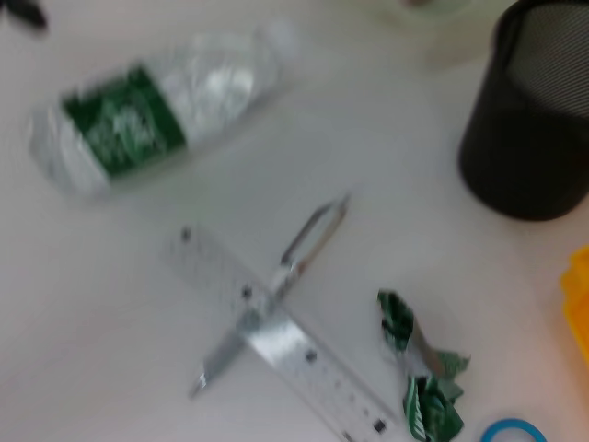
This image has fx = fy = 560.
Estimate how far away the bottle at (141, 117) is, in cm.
33.9
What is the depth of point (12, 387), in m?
0.304
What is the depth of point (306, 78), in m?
0.396
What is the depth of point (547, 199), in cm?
31.1
